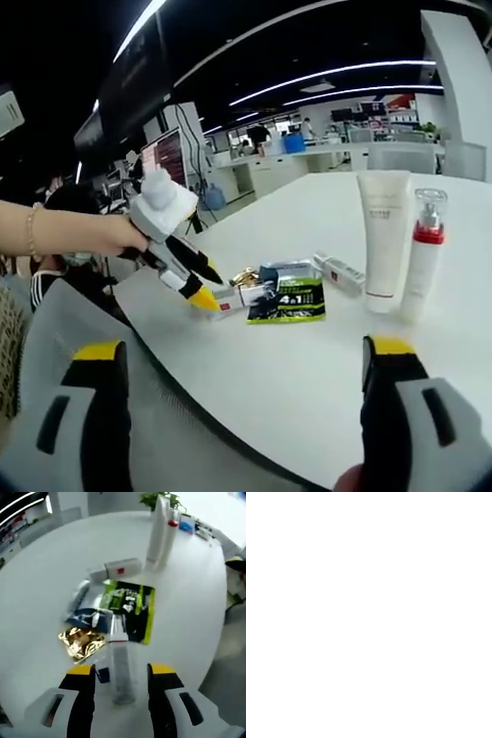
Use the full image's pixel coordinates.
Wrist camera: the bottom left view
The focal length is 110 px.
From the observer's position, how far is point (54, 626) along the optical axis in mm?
173

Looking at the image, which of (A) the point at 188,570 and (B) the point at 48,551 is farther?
(B) the point at 48,551

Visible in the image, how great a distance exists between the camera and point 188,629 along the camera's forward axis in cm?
17.8

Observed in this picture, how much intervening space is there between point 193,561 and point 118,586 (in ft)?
1.03

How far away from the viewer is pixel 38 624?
0.573 feet

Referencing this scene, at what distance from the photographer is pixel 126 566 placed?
21.8 cm

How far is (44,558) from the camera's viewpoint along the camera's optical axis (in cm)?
29.9

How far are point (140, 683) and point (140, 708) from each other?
4.2 cm

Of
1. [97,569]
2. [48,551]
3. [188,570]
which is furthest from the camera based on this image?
[48,551]

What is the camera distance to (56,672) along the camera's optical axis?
0.14m

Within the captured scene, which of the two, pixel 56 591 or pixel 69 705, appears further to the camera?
pixel 56 591

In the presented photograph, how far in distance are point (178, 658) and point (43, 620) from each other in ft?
0.87

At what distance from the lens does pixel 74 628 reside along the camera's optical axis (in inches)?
6.72

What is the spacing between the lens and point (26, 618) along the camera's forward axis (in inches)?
7.02

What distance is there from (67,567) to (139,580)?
20.2 cm

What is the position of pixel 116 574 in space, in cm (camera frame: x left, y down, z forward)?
(1.3, -8.8, 22.4)

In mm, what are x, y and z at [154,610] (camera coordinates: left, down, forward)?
(-58, -9, 195)
